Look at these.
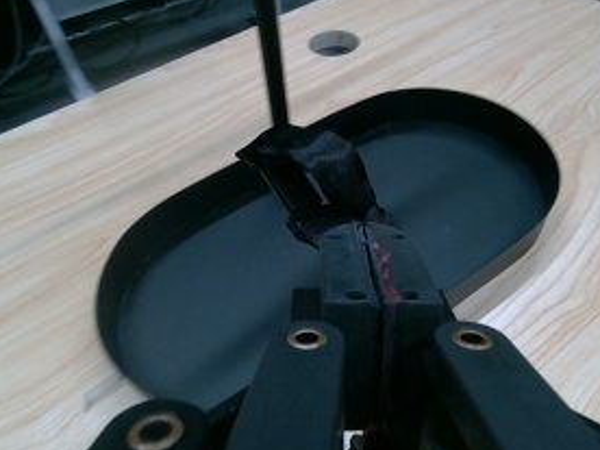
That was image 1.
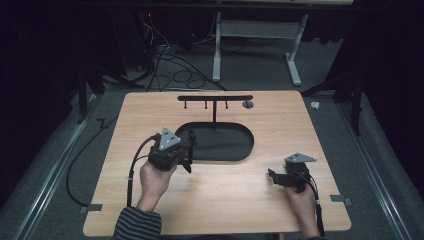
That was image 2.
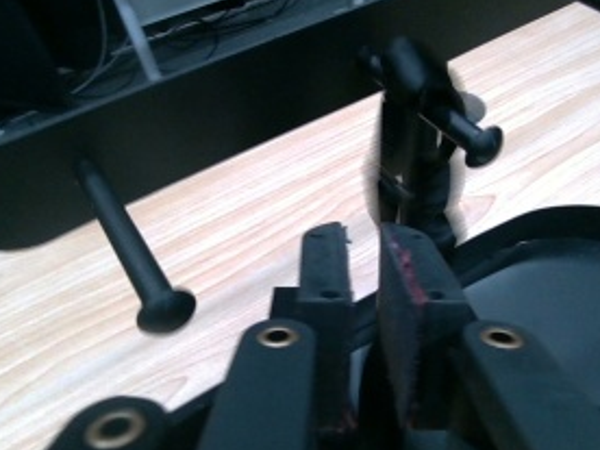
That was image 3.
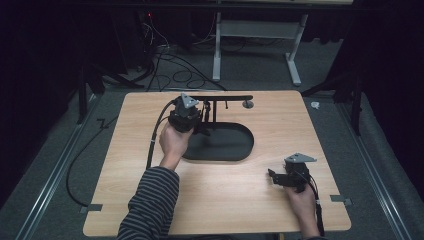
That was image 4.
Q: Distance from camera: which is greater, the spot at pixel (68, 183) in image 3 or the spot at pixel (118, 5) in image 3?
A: The spot at pixel (118, 5) in image 3.
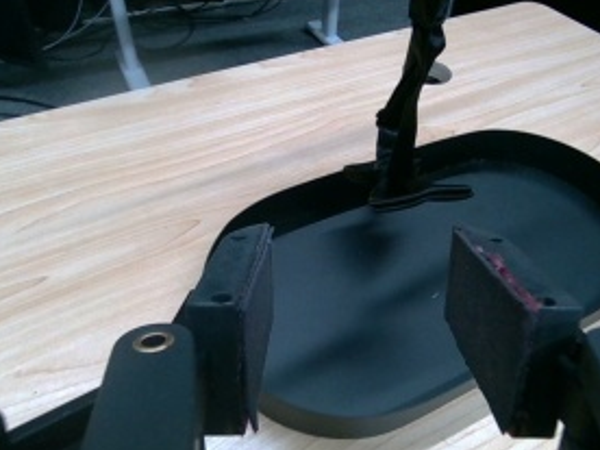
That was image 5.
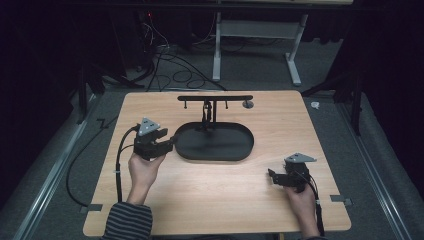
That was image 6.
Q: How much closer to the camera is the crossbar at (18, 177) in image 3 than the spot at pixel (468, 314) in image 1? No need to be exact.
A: 7 in.
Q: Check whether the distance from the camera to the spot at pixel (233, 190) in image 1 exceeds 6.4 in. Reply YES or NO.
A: YES.
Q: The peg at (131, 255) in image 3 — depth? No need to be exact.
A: 3 in.
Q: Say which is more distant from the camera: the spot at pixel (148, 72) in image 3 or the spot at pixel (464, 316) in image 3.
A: The spot at pixel (148, 72) in image 3.
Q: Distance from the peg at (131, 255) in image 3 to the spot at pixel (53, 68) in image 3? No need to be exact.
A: 57 in.
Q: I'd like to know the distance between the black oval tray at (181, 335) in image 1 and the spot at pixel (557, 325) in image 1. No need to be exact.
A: 8 in.
